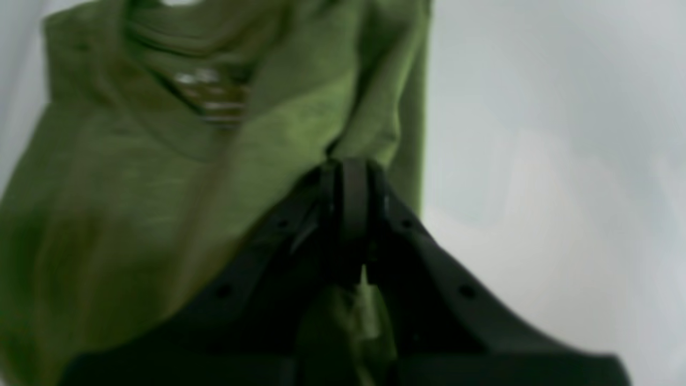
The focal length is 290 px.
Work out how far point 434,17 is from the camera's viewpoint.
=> 14.4 centimetres.
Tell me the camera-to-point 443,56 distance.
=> 13.6 centimetres.
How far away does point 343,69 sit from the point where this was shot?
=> 13.4 centimetres.
